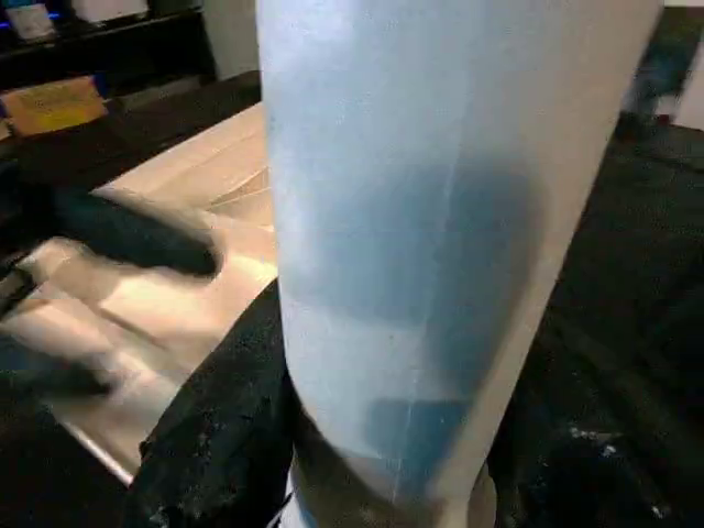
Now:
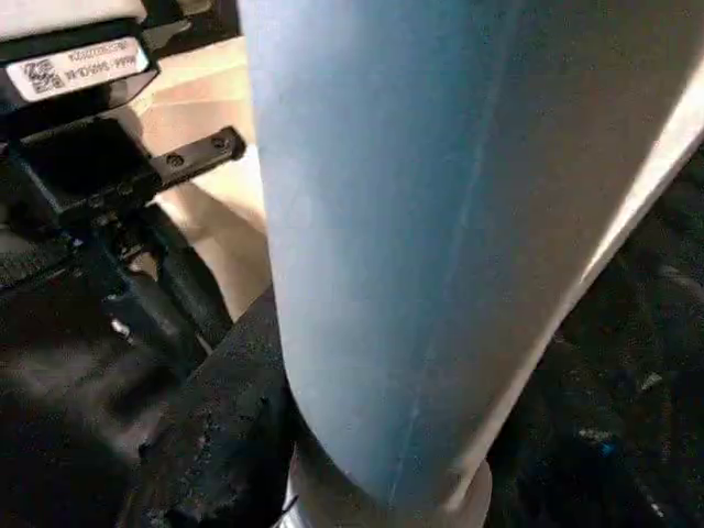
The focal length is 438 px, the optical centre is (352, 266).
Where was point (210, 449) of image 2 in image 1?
on the gripper
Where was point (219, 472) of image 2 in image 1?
on the gripper
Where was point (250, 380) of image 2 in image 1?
on the gripper
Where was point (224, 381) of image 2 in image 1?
on the gripper
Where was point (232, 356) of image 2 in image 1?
on the gripper
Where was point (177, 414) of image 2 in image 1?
on the gripper
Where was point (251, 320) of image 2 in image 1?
on the gripper
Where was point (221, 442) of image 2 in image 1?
on the gripper
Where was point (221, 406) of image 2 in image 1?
on the gripper
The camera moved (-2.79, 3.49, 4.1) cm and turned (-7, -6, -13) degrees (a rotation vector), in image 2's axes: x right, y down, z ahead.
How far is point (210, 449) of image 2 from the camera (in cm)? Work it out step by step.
Same point in image 1: it moves with the camera, so can't triangulate
Depth by eye ≈ 6.1 cm
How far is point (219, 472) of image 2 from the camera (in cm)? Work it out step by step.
Same point in image 1: it moves with the camera, so can't triangulate
Depth by eye ≈ 5.9 cm
